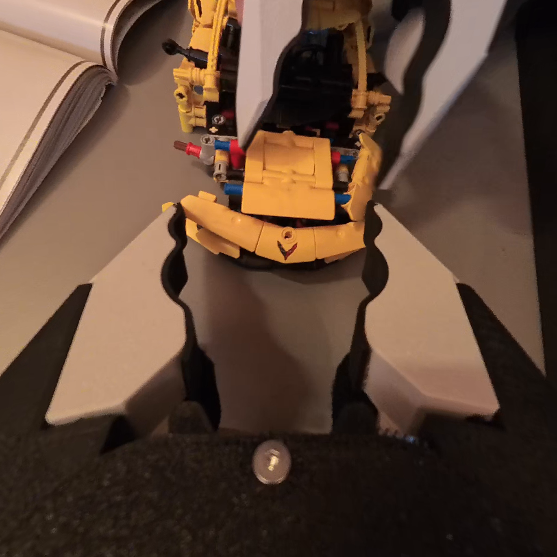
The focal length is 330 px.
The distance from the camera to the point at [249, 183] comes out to fourteen centimetres.
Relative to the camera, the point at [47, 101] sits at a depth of sixteen centimetres.
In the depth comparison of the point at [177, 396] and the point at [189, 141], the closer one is the point at [177, 396].
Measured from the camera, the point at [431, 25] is eleven centimetres away.
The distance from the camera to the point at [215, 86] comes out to fifteen centimetres.
